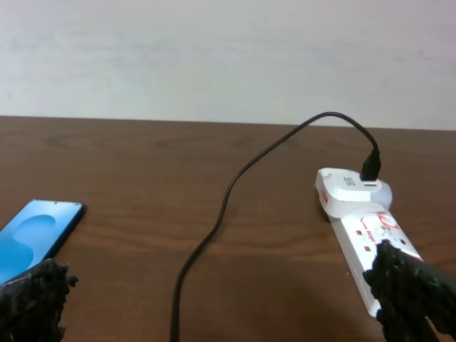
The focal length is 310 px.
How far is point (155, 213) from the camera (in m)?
0.376
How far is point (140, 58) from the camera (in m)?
0.557
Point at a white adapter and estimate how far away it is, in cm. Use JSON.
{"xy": [355, 199], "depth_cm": 31.6}
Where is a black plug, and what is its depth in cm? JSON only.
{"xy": [370, 171], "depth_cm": 33.0}
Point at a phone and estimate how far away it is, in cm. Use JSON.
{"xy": [28, 241], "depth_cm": 32.2}
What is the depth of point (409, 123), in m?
0.580
